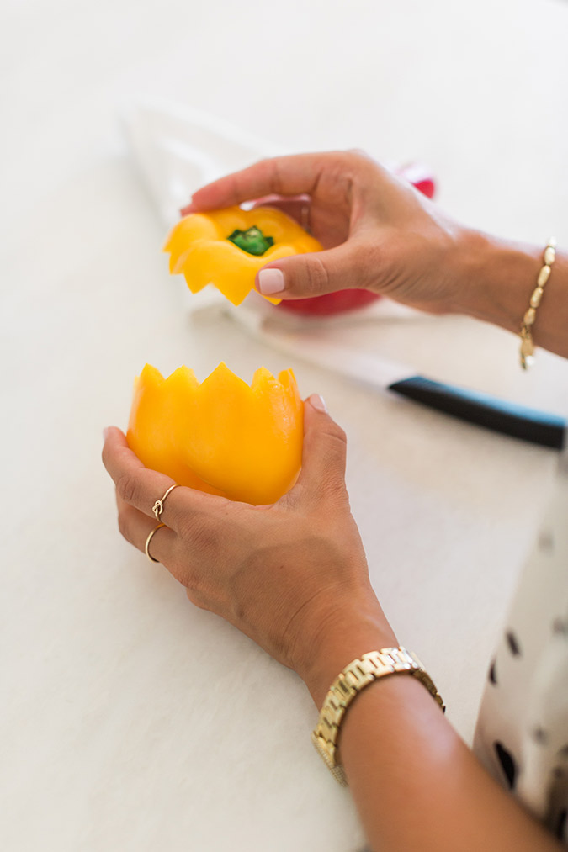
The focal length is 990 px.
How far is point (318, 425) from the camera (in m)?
0.493
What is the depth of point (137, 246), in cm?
68.6
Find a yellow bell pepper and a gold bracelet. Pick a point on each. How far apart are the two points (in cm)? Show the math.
Yellow bell pepper: pixel (220, 431), depth ≈ 47.4 cm
Gold bracelet: pixel (353, 689), depth ≈ 40.3 cm
Offset in the image plane ≈ 11.9 cm
Depth offset = 47.4 - 40.3 = 7.1 cm
Straight-line distance = √(offset in the image plane² + depth offset²) = √(11.9² + 7.1²) = 13.9 cm
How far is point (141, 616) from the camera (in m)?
0.500
